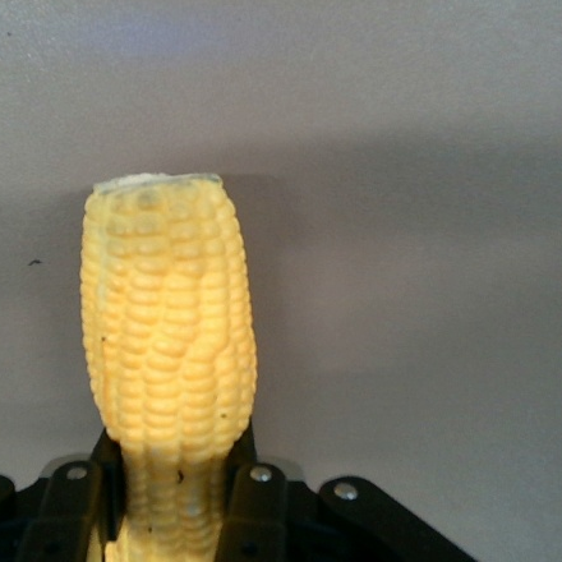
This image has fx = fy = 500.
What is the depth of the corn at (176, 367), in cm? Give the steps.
Real size ≈ 4.3 cm
Edges: (90, 373), (255, 363)
Size in pixels = √((255 − 90)² + (373 − 363)²) = 165 px
Distance = focal length × real size ÷ size in pixels = 500 × 4.3 ÷ 165 = 13.0 cm
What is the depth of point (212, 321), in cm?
12.1
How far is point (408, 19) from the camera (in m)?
0.137
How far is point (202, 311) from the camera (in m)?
0.120
